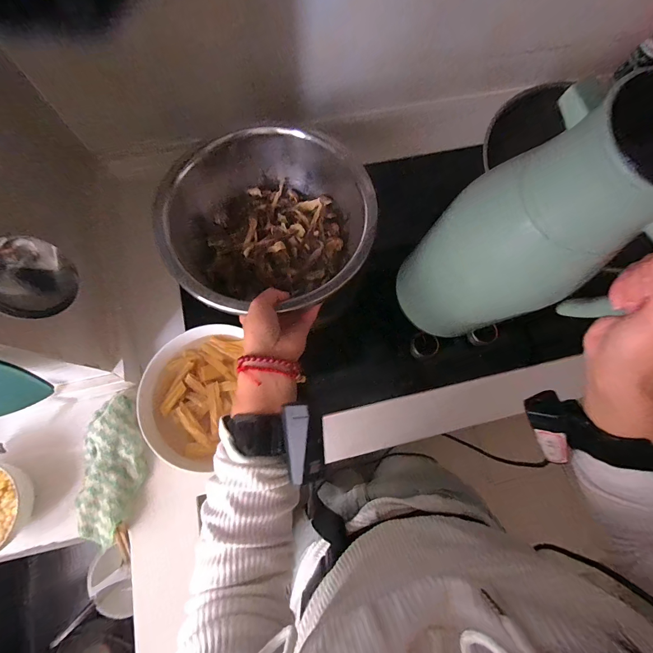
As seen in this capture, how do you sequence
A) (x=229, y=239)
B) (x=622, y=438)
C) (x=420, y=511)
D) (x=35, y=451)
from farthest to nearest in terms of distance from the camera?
(x=35, y=451) > (x=229, y=239) > (x=420, y=511) > (x=622, y=438)

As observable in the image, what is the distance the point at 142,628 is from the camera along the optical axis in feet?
1.45

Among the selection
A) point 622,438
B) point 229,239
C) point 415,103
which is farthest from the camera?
point 415,103

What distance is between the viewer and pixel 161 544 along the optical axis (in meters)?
0.47

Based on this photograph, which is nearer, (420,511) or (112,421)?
(420,511)

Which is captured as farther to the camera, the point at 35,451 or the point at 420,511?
the point at 35,451

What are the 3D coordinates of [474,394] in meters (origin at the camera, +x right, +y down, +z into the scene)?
(0.231, 0.106, 0.507)

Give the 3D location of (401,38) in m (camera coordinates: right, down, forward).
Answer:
(0.134, -0.513, 0.580)

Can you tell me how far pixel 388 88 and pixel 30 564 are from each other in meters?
1.15

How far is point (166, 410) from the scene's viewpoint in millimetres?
455

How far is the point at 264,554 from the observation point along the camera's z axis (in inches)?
10.60

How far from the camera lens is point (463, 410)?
506mm

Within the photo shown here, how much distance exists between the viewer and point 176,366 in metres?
0.48

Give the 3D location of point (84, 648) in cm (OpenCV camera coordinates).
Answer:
(-38.8, 51.6, 52.0)

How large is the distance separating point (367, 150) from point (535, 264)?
0.54m

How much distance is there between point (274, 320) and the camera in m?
0.34

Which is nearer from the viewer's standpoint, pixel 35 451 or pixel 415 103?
pixel 35 451

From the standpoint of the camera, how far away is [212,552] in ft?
0.85

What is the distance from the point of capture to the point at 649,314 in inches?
8.23

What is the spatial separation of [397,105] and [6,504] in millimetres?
927

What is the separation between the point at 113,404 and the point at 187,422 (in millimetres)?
126

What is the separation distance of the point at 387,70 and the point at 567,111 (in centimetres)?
53.7

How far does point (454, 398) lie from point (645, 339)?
31.3 cm
